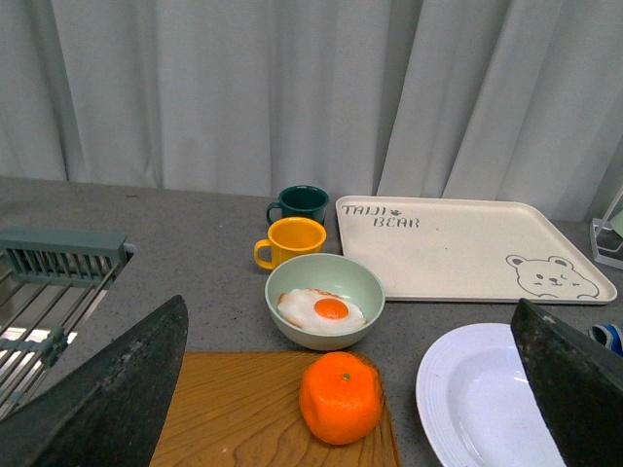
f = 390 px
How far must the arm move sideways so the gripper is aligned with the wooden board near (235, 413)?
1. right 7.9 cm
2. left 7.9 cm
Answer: 2
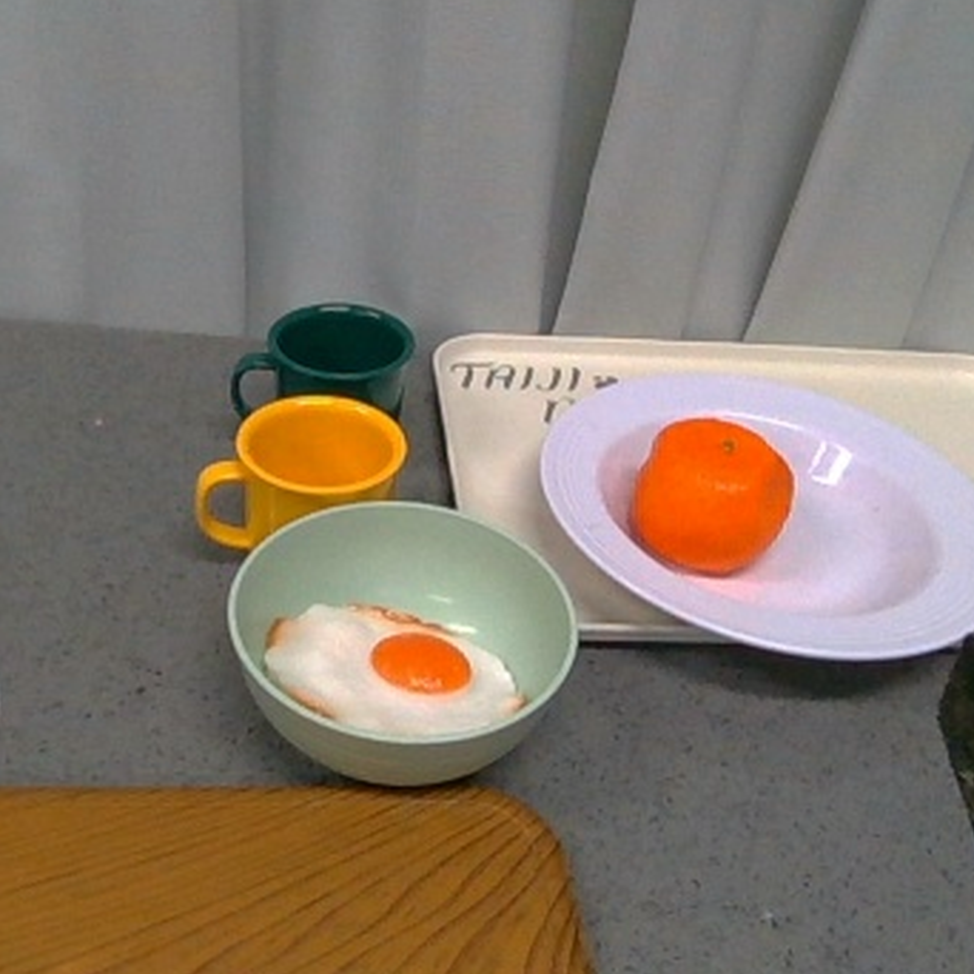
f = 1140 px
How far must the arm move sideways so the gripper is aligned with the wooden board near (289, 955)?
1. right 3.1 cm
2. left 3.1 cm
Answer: 2
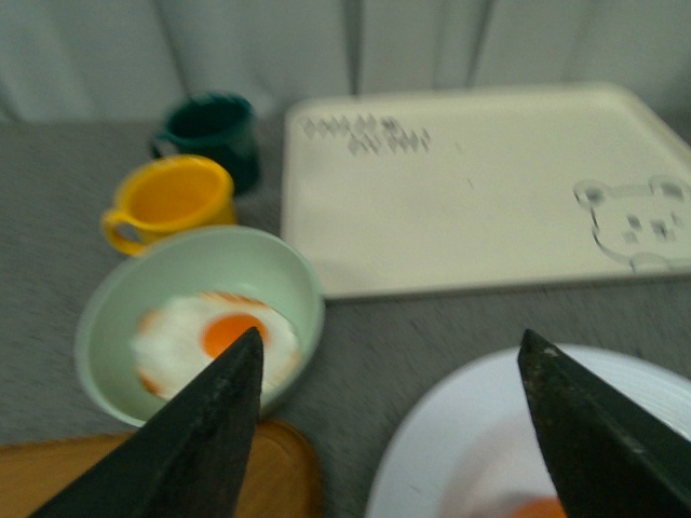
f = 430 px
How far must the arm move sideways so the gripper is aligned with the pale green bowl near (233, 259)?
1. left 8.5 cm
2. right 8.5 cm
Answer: 1
